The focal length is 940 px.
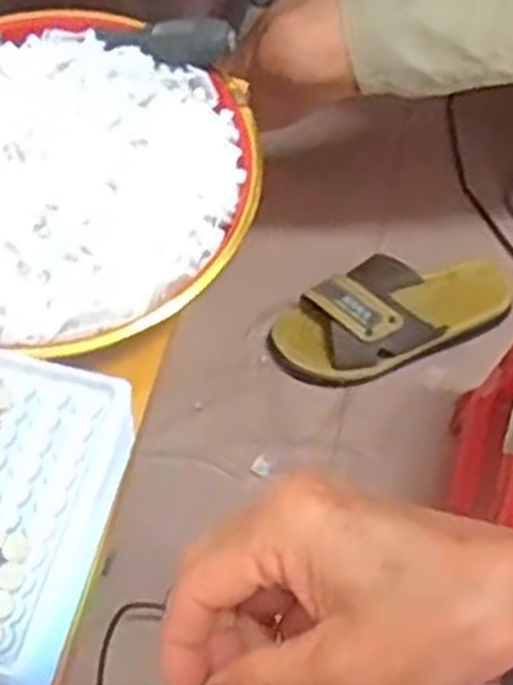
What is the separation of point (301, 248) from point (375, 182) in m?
0.19

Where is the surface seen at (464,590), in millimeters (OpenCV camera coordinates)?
(57, 68, 254)

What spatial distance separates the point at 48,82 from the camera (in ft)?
1.66

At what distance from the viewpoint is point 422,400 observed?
3.330ft

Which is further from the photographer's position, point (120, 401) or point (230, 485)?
point (230, 485)

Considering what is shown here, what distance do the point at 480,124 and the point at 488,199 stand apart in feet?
0.34

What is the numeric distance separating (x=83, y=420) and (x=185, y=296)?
0.292 feet

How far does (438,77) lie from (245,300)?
336 mm

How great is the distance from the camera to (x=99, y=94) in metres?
0.49

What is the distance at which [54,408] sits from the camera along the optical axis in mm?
402

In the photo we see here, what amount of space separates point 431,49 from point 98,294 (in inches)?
18.59

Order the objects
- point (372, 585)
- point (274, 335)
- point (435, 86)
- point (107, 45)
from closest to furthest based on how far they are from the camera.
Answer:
1. point (372, 585)
2. point (107, 45)
3. point (435, 86)
4. point (274, 335)

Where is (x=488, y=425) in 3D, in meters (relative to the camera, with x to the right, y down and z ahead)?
(0.225, 0.081, 0.911)

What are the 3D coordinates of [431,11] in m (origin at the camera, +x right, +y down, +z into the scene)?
(0.142, -0.268, 0.789)

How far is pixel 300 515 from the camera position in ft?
0.87

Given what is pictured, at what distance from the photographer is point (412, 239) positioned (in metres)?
1.10

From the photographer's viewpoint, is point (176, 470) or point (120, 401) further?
point (176, 470)

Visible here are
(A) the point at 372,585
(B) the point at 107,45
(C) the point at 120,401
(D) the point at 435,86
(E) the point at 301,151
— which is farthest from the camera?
(E) the point at 301,151

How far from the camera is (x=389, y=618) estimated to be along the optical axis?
25.6 centimetres

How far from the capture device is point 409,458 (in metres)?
1.00

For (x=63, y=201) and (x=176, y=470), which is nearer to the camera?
(x=63, y=201)

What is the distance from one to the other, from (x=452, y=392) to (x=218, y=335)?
0.864 feet

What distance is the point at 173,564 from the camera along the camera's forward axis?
91.9cm
